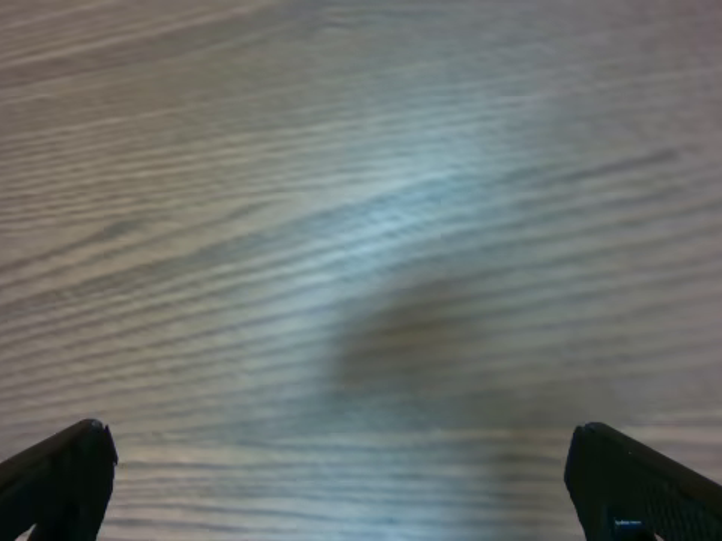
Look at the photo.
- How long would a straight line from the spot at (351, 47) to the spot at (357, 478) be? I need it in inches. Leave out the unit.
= 8
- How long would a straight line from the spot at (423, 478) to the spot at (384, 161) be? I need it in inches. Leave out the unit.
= 6
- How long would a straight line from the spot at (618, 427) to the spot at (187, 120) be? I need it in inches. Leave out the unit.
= 10
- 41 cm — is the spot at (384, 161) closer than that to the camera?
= yes
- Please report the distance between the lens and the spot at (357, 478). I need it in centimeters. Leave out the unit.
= 24
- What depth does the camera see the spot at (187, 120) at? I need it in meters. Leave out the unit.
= 0.25
